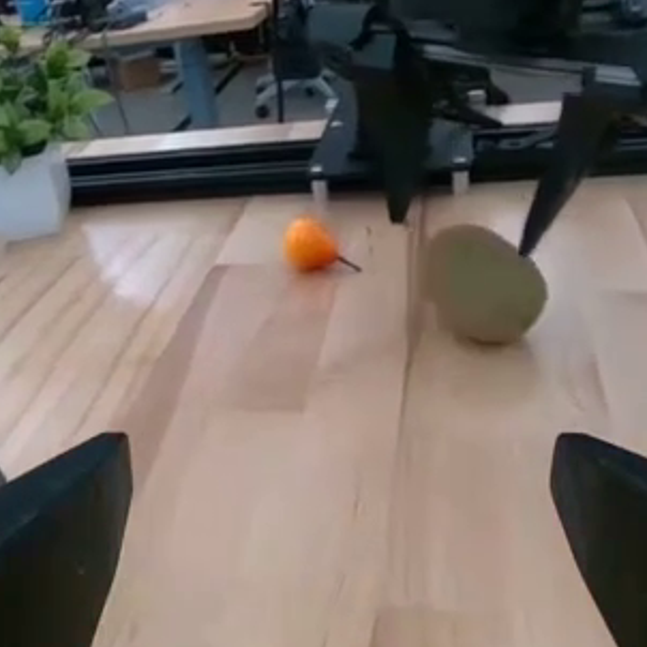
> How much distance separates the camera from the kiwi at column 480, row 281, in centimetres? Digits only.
35.9
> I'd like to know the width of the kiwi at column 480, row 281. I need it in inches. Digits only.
2.6
